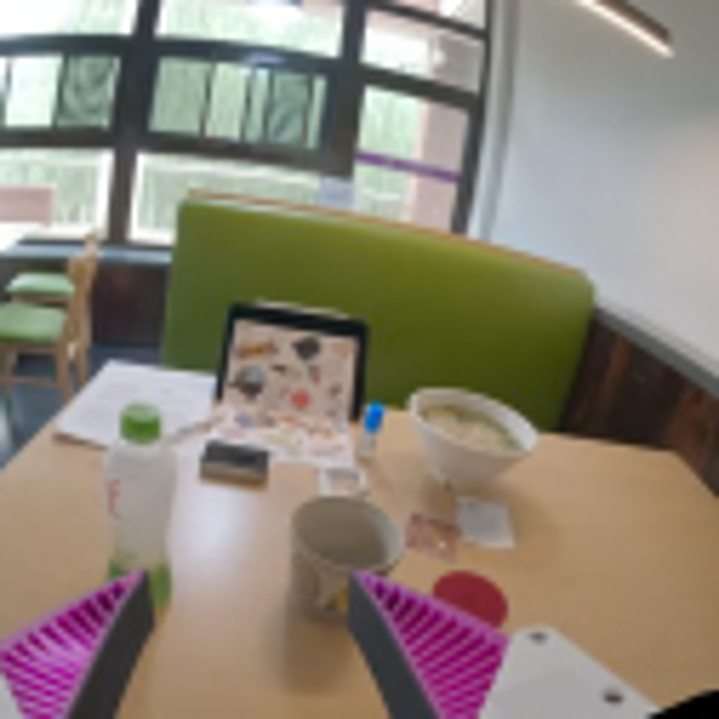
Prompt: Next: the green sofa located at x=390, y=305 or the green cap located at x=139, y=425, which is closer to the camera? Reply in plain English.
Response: Out of the green sofa located at x=390, y=305 and the green cap located at x=139, y=425, closest to the camera is the green cap.

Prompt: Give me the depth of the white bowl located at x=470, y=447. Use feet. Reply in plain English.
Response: The camera sees the white bowl located at x=470, y=447 at a depth of 2.1 feet.

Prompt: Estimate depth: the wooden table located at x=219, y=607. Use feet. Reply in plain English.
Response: In this image, the depth of the wooden table located at x=219, y=607 is roughly 1.3 feet.

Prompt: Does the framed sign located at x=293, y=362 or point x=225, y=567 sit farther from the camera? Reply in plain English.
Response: Seen from the camera, of the framed sign located at x=293, y=362 and point x=225, y=567 the further one is the framed sign located at x=293, y=362.

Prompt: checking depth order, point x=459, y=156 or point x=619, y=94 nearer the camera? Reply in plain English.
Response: Of point x=459, y=156 and point x=619, y=94, the one in front from the camera's view is point x=619, y=94.

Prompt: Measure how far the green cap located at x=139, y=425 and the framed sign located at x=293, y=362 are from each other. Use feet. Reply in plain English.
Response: The direct distance between the green cap located at x=139, y=425 and the framed sign located at x=293, y=362 works out to 1.8 feet.

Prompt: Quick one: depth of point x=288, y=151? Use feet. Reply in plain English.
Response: Point x=288, y=151 has a depth from the camera of 10.0 feet.

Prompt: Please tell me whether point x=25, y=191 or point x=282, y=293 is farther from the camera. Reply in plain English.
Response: Of point x=25, y=191 and point x=282, y=293, the camera is farther from point x=25, y=191.

